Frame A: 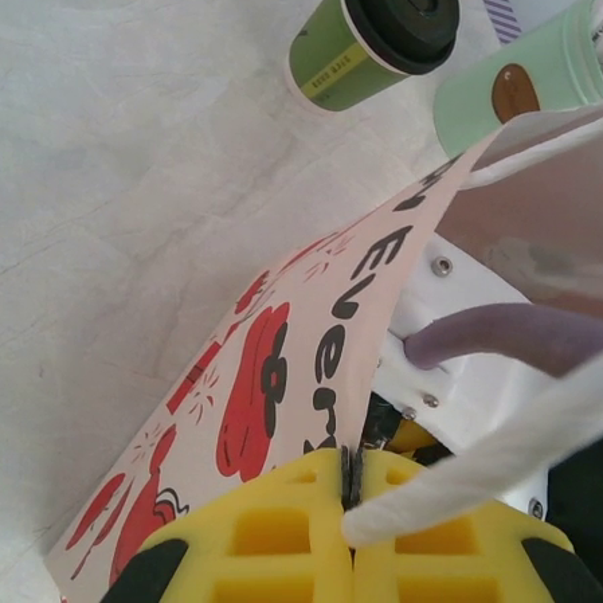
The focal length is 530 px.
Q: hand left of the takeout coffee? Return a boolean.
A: True
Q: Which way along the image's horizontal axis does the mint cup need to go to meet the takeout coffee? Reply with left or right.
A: Left
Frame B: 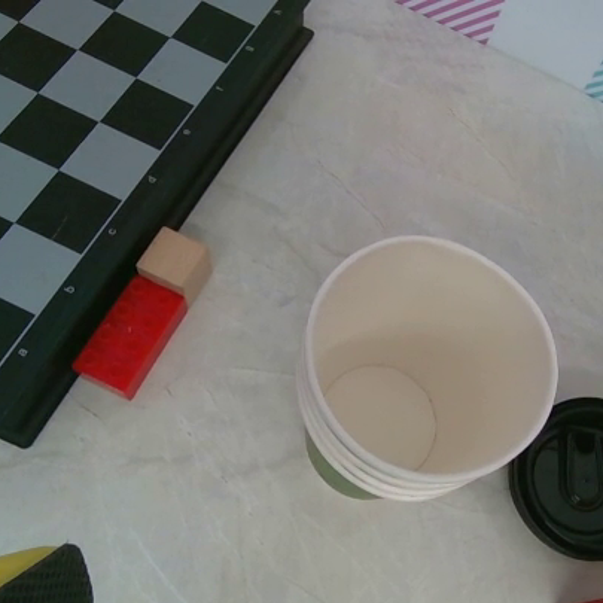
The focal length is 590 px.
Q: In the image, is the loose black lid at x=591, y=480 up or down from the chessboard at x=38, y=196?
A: Down
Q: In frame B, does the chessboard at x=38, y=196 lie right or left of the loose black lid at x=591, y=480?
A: Left
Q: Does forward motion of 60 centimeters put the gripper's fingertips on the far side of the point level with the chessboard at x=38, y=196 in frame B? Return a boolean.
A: True
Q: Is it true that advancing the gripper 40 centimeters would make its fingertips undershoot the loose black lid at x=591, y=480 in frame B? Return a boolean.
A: False
